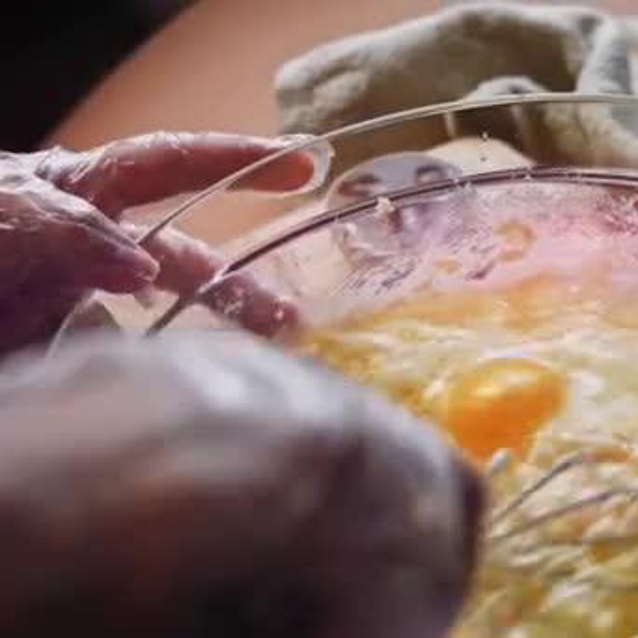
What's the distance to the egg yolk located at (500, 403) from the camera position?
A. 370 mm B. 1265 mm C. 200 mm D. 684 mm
D
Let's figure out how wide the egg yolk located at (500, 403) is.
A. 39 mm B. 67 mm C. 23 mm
A
